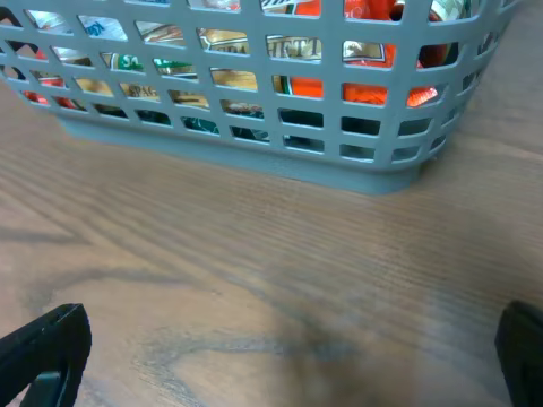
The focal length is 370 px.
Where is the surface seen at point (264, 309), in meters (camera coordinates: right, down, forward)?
(-0.004, 0.065, 0.225)

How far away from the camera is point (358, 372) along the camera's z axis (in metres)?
0.195

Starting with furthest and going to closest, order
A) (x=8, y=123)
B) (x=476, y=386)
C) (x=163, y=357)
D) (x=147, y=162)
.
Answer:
1. (x=8, y=123)
2. (x=147, y=162)
3. (x=163, y=357)
4. (x=476, y=386)

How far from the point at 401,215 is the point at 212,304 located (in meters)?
0.141

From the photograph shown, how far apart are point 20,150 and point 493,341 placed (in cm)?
40.8

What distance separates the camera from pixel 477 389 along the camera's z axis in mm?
181

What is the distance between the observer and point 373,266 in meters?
0.233

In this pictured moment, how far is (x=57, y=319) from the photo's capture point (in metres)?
0.090

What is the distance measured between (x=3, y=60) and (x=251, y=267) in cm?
23.0

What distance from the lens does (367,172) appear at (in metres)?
0.251

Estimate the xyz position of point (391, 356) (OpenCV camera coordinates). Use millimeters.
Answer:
(66, 84, 197)

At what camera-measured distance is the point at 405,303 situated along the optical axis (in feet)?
0.703

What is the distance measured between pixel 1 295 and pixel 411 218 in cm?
28.2

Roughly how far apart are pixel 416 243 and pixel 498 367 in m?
0.084

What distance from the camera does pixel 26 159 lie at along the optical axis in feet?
1.130

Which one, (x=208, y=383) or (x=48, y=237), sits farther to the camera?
(x=48, y=237)

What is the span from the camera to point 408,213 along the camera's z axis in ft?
0.833

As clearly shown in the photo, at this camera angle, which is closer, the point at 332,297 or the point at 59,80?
the point at 332,297

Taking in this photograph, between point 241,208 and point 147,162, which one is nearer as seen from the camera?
point 241,208

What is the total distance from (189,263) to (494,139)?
0.258 metres

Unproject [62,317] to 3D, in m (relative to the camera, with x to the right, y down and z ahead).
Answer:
(-0.050, 0.027, 0.091)

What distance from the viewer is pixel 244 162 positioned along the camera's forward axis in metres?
0.293

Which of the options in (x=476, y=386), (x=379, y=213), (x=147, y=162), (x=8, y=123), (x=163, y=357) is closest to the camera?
(x=476, y=386)
